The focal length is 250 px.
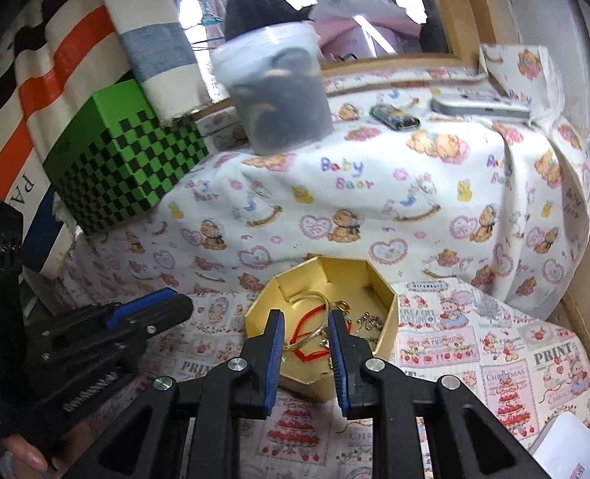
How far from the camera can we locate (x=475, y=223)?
0.176m

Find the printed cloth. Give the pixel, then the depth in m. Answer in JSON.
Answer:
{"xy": [388, 190], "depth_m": 0.176}

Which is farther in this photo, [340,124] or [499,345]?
[340,124]

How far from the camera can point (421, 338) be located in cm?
18.0

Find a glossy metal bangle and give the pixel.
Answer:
[307, 299]

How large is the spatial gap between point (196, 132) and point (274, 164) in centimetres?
17.0

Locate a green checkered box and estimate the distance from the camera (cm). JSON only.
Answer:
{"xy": [122, 157], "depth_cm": 17.9}

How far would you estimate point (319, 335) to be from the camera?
0.695 feet

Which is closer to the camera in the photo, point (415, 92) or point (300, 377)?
point (300, 377)

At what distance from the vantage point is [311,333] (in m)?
0.211

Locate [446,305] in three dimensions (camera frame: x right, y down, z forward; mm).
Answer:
(143, 61, 199)

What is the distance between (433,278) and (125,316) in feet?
0.906

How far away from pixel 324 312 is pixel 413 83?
26.6 centimetres

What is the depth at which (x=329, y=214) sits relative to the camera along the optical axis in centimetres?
21.0

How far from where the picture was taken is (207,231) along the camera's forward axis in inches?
9.72

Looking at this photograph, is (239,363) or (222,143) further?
(222,143)

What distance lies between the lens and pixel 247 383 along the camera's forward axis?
0.070 metres

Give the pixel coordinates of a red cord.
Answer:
[305,329]

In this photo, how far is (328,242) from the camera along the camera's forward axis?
0.229 metres

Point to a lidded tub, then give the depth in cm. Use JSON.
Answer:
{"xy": [279, 87], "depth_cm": 16.7}

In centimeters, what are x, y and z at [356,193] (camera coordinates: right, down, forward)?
(4.7, -3.5, 18.6)

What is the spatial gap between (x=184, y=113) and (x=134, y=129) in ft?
0.179
